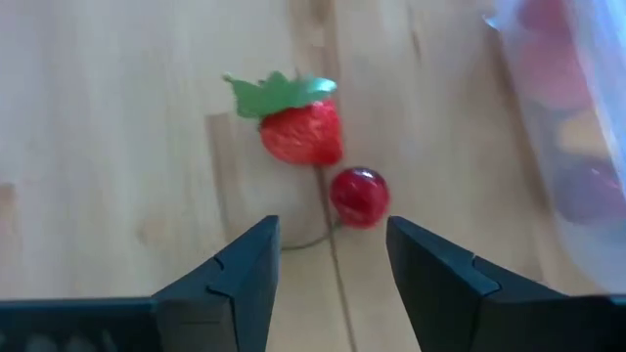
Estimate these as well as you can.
The vertical direction in the picture that takes the strawberry located at 290,104 to the small red berry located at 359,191 is down.
To line up with the strawberry located at 290,104, the gripper should sidestep left.
